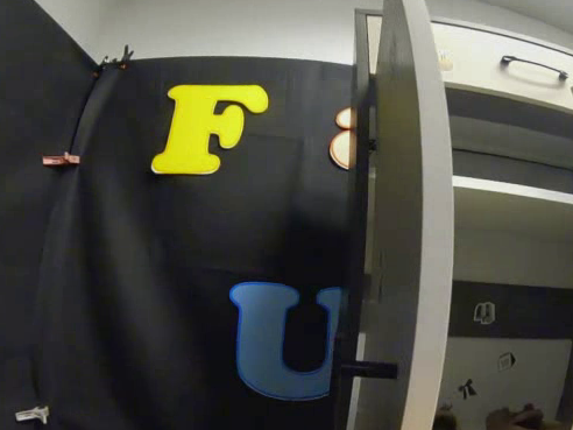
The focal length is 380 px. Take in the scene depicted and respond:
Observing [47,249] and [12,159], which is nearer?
[12,159]

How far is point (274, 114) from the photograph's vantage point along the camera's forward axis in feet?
3.634

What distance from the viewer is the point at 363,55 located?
49.9 cm

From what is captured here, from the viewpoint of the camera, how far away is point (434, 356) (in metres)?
0.155

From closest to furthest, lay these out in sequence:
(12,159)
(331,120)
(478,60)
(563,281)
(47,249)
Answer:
(478,60) → (563,281) → (12,159) → (47,249) → (331,120)

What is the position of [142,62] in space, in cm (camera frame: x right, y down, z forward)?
(-49.6, -63.9, 116.1)

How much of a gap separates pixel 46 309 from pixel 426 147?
38.96 inches

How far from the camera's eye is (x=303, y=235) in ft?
3.217

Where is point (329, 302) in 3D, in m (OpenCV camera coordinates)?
(0.109, 0.251, 0.920)

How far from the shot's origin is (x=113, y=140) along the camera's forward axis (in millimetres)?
1036

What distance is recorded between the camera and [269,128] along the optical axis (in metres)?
1.089

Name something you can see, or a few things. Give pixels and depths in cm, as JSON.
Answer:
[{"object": "shoe cabinet", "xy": [517, 195], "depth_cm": 45.1}]

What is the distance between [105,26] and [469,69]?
54.83 inches

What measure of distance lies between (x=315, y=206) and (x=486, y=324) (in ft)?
1.830

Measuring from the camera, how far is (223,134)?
3.520 ft

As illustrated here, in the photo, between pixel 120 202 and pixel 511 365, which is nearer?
pixel 511 365

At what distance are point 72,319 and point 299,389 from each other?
2.118ft

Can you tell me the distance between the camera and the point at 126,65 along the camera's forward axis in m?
1.150
